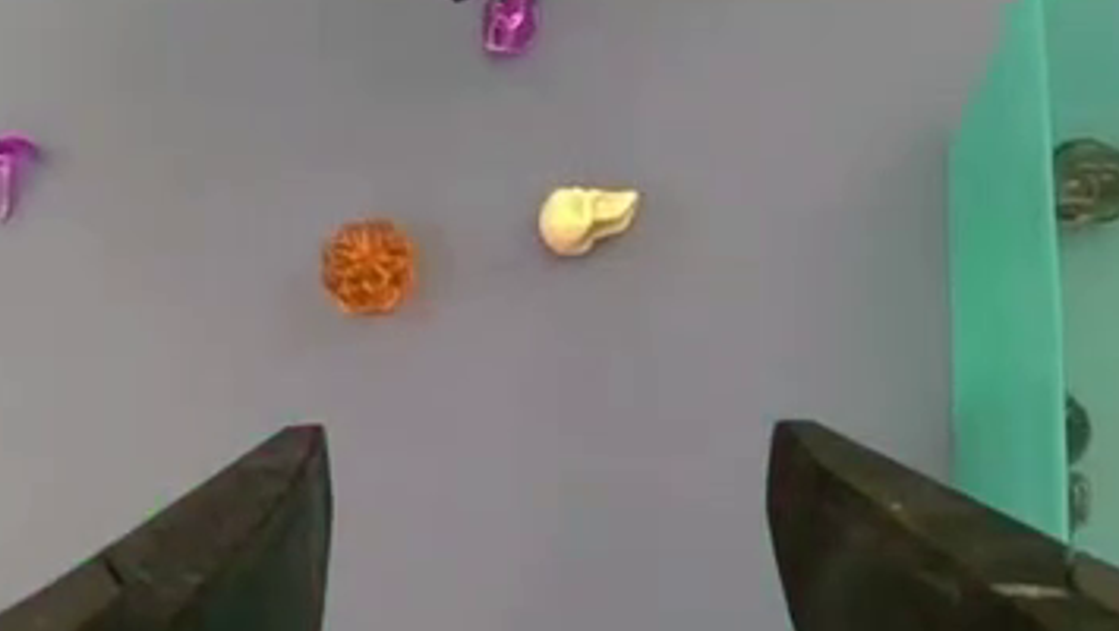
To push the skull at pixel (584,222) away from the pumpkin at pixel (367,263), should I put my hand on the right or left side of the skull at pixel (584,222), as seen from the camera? Left.
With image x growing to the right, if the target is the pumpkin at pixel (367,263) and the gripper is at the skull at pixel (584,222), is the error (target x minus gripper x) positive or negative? Negative.
